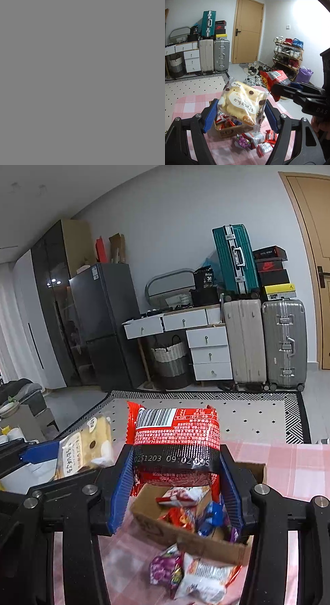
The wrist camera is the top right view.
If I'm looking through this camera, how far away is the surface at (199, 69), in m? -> 2.024 m
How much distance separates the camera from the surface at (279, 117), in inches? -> 3.9 in
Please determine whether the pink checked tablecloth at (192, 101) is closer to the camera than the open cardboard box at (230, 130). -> no
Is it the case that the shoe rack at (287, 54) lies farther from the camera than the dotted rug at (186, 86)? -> yes
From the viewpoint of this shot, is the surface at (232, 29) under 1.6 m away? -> no
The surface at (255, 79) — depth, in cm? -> 213.8 cm
